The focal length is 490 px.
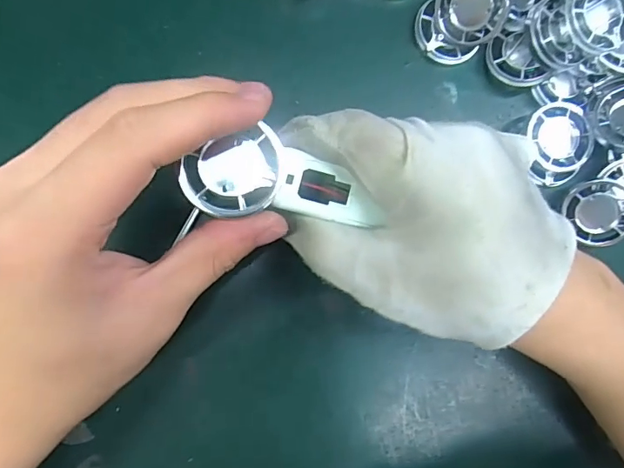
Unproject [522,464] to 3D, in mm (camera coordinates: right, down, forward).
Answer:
(124, 135, 288)

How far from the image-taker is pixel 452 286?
0.18 metres

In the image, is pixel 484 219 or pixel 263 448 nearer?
pixel 484 219

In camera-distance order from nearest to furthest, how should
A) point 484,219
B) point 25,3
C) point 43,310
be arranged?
1. point 43,310
2. point 484,219
3. point 25,3

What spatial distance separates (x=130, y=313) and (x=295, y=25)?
19.3 centimetres

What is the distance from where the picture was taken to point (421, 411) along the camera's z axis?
277 mm

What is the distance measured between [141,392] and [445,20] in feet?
0.85

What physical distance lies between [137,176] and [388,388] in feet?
0.63

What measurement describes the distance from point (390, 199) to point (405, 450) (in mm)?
169

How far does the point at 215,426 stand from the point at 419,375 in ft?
0.38

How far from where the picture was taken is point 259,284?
0.27 metres

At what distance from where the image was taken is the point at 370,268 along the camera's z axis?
18.6 centimetres

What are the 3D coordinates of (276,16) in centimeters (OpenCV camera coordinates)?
(-2.0, -12.4, 27.8)

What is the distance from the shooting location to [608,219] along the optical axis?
276 mm

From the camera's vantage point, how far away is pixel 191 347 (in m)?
0.26

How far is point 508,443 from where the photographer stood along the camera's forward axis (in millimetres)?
288

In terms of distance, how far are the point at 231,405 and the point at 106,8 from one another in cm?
22.2

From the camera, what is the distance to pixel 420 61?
280mm

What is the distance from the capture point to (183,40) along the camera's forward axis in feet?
0.88

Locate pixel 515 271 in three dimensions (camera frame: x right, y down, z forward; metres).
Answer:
(0.074, 0.014, 0.179)

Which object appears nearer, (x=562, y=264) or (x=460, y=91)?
(x=562, y=264)

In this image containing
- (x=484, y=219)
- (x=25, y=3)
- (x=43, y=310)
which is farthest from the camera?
(x=25, y=3)

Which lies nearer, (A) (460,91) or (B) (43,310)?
(B) (43,310)
